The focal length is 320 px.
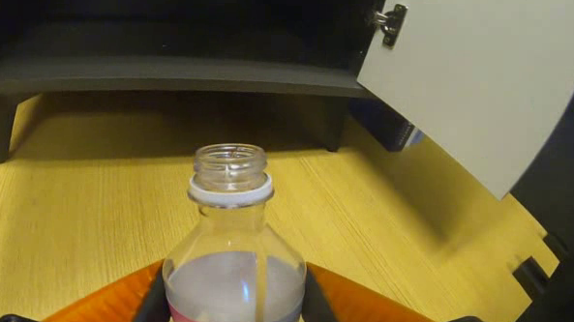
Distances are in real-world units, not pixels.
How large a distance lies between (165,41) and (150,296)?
1.088 feet

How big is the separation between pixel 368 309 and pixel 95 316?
0.328ft

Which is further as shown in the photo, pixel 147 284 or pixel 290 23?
pixel 290 23

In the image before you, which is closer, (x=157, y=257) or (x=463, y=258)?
(x=157, y=257)

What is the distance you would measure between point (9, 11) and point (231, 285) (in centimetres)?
39.9

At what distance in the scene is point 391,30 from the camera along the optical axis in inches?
11.91

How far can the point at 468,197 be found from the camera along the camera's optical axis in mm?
430

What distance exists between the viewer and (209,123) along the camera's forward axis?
41.0 centimetres

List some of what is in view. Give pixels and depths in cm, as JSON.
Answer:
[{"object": "yellow wooden table", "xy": [56, 213], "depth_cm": 22.8}, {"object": "bottle", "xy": [234, 309], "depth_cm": 10.2}]

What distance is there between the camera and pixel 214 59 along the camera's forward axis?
310 mm

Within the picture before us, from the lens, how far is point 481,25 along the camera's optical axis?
0.215m

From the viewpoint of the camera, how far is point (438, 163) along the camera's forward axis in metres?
0.486

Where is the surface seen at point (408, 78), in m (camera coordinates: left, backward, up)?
(-0.131, -0.298, 0.094)

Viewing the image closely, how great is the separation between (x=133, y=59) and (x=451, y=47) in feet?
1.031

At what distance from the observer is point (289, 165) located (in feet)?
1.252

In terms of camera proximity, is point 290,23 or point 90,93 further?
point 290,23

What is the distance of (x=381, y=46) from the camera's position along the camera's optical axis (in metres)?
0.321

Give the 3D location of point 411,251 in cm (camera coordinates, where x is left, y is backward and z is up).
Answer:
(-14.3, -31.6, -11.6)
